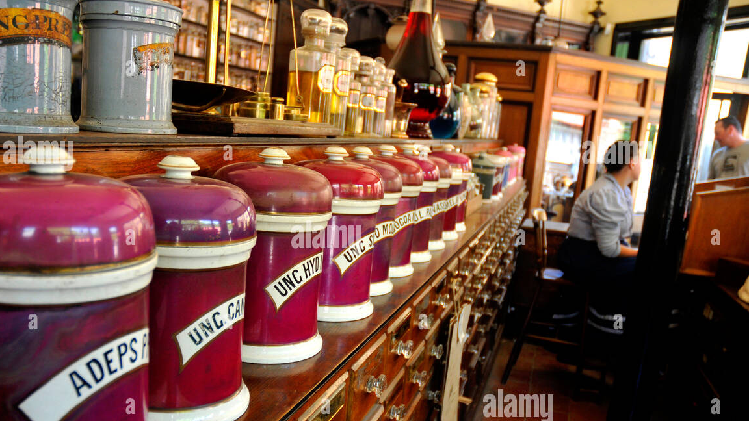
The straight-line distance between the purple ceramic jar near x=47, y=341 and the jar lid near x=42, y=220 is 101mm.
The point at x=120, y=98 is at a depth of 1063mm.
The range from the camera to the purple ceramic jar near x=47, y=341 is 726mm.
